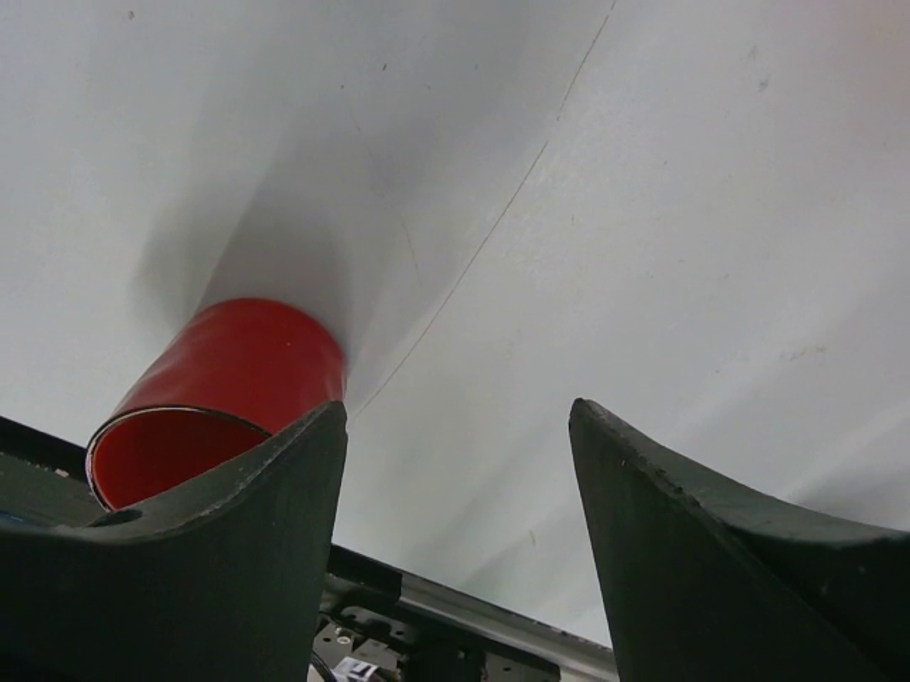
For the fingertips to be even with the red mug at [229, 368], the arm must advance 43mm.
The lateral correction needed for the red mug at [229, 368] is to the left.
